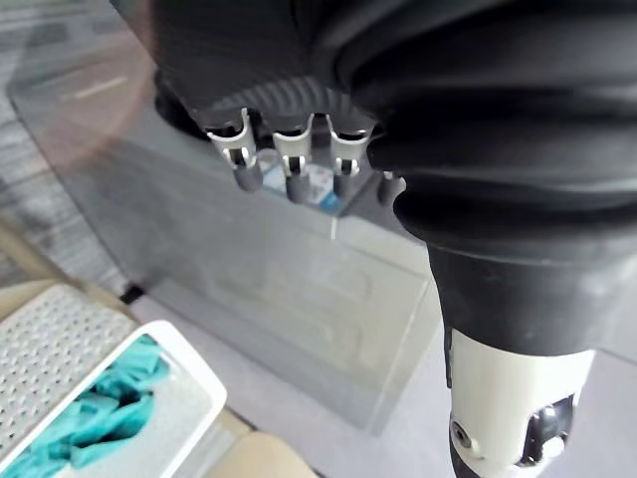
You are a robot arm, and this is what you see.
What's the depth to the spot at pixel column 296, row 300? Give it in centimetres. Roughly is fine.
Maybe 44 cm.
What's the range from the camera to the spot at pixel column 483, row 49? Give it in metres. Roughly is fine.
Roughly 0.04 m from the viewpoint.
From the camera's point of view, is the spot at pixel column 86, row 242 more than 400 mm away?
yes
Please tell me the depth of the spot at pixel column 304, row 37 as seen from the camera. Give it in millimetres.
61 mm or so.
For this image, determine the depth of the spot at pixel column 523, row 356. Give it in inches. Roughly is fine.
That's 3 in.
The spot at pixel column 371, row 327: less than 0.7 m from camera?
yes
